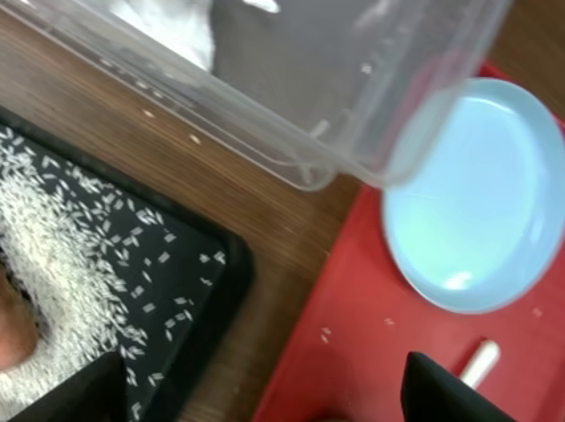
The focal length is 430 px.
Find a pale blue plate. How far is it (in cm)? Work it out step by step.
Location: (475, 215)
Endpoints: (419, 291), (552, 118)
Span in the image = √((552 - 419)² + (291 - 118)²) = 218 px
Real span ≈ 18.1 cm
Distance from the camera = focal length · real span / span in the image = 430 · 18.1 / 218 = 35.7 cm
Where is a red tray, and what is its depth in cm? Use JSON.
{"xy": [368, 321], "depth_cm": 34.3}
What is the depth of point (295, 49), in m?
0.299
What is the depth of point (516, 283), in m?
0.381
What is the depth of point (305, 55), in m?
0.301
